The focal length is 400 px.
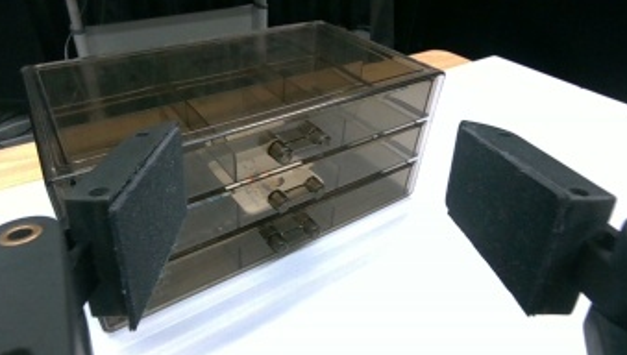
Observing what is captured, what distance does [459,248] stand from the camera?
11.19 inches

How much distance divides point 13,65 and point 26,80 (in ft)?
5.172

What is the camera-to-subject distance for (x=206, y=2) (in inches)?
80.63

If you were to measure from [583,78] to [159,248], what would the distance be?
3.709 ft

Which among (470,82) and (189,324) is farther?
(470,82)

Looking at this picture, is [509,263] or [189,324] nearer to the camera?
[509,263]

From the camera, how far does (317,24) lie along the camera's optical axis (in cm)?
33.4

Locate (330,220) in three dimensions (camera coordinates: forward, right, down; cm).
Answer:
(27.9, 1.1, 3.0)

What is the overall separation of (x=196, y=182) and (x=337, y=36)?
0.629 ft

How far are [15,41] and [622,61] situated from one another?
5.944ft

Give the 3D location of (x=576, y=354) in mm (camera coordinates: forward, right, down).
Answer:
(225, 140, 95)

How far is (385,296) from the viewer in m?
0.247

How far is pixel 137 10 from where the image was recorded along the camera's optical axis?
1.865 metres

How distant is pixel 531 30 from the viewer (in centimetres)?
107.8

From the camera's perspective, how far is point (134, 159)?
3.35 inches

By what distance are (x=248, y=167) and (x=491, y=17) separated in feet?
4.039

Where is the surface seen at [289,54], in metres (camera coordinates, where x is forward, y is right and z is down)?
(0.329, -0.020, -0.102)

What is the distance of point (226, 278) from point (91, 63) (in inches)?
6.35

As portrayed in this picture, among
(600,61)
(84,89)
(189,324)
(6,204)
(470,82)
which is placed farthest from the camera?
(600,61)

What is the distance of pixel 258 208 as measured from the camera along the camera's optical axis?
0.228 m

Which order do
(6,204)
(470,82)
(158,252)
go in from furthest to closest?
(470,82), (6,204), (158,252)

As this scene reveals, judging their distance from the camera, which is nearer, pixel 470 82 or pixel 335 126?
pixel 335 126

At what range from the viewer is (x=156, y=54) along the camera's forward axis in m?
0.268
